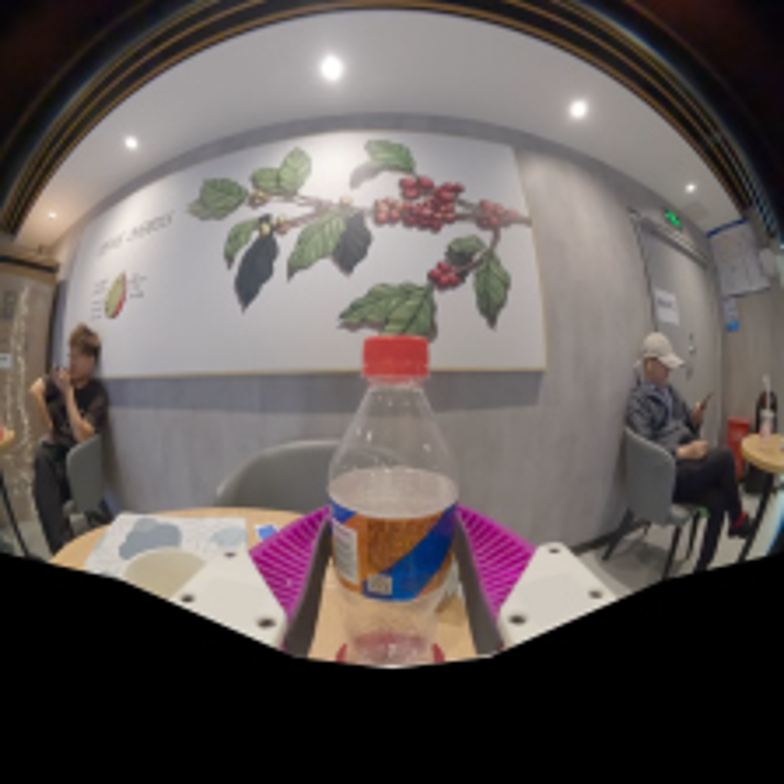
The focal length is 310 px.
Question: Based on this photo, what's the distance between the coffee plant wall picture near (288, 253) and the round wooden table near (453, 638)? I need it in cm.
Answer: around 133.7 cm

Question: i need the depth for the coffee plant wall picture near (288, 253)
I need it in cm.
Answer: around 115.1 cm

